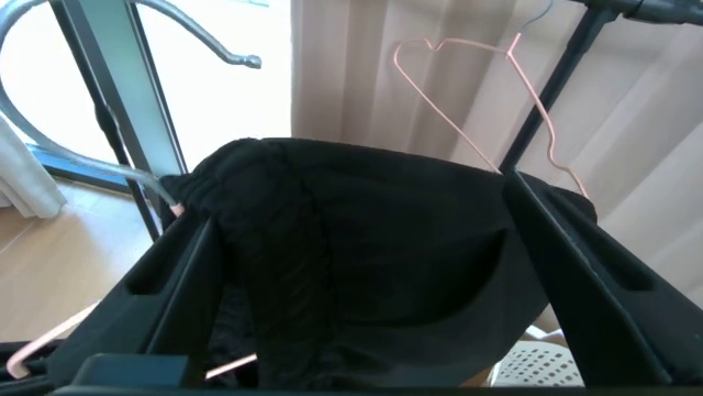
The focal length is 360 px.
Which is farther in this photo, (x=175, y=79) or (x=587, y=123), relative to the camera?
(x=175, y=79)

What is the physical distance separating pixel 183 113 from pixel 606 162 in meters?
1.287

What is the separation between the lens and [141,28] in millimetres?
1071

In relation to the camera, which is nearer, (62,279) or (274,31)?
(274,31)

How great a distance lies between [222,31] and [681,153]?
1099mm

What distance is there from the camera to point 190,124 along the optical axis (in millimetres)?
1304

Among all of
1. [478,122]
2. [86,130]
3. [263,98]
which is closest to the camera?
[478,122]

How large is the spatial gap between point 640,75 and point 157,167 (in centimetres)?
144.3

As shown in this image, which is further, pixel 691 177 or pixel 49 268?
pixel 49 268

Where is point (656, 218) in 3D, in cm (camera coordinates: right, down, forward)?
(71.3, 3.9, 80.2)

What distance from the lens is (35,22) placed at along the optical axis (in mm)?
1063

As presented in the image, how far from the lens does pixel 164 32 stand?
3.417 ft

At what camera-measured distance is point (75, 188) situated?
1.565 m

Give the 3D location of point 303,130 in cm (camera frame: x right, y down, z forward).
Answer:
(-11.7, -18.5, 92.4)

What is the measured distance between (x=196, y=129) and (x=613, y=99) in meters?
1.261

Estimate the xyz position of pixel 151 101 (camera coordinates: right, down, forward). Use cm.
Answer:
(-69.2, -34.9, 122.5)

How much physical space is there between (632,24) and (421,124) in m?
0.405

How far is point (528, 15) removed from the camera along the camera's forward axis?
58.5cm

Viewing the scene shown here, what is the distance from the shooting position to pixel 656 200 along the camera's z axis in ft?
2.519

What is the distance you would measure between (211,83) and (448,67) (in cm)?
78.2

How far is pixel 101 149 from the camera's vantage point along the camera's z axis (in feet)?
4.846

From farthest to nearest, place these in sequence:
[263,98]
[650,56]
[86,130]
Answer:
[86,130], [263,98], [650,56]

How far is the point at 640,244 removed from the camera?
0.871 metres
